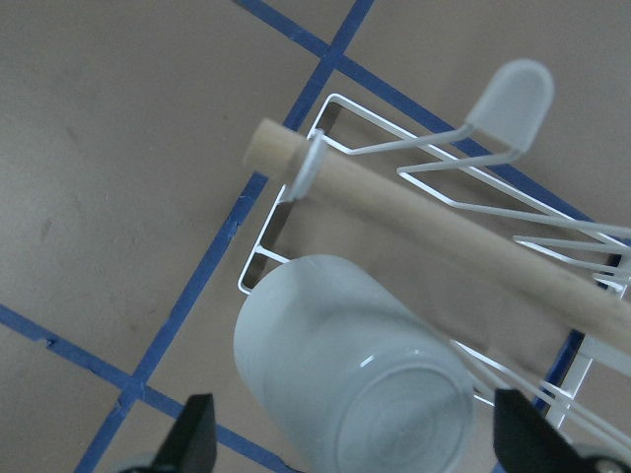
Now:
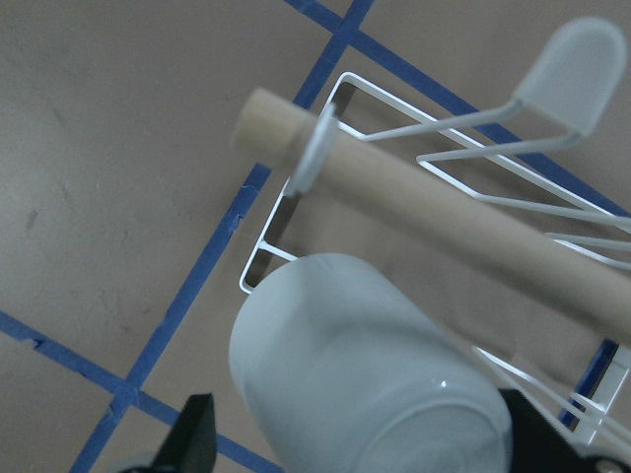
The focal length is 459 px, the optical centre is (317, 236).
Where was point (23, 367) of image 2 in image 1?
[37, 365]
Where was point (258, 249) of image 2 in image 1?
[255, 253]
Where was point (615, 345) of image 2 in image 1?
[581, 336]
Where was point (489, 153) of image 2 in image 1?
[461, 165]
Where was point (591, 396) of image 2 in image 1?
[560, 385]
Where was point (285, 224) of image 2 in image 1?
[279, 230]
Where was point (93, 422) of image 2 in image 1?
[102, 415]
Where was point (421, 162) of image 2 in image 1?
[401, 173]
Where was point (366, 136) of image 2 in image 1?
[352, 150]
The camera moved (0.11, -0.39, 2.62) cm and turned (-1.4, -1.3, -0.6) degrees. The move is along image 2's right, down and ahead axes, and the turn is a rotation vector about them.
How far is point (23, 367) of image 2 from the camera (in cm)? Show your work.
Same point in image 1: (37, 365)
Lens distortion: small
With the camera's turn undone = (37, 365) rotated by (1.4, 1.3, 0.6) degrees = (52, 349)
Shift in x = 52 − 23 = 29 px
Pixels from centre = 52 − 317 = -265 px
Depth = (focal length × move right − pixels from centre × move ahead) / shift = (459 × 0.11 − (-265) × 2.62) / 29 = (50.49 − (-694.3)) / 29 = 744.79 / 29 = 25.7 cm
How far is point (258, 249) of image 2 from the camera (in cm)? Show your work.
Same point in image 1: (255, 253)
Lens distortion: small
With the camera's turn undone = (255, 253) rotated by (1.4, 1.3, 0.6) degrees = (265, 241)
Shift in y = 241 − 249 = -8 px, too small to triangulate
Depth ≈ 26.0 cm
